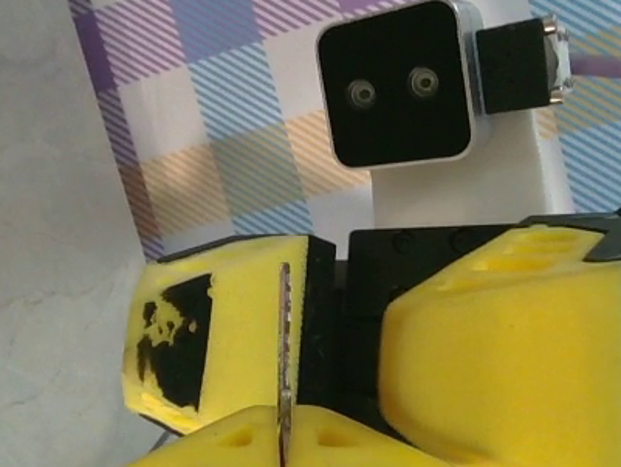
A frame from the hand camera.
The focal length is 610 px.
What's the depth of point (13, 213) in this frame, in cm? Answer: 43.9 centimeters
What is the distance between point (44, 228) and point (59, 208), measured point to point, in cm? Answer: 3.1 centimeters
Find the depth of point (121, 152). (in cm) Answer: 68.6 centimeters
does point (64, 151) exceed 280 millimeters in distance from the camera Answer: yes
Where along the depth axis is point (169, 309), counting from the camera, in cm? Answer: 11.5 centimeters
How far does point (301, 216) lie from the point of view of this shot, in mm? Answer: 669 millimeters
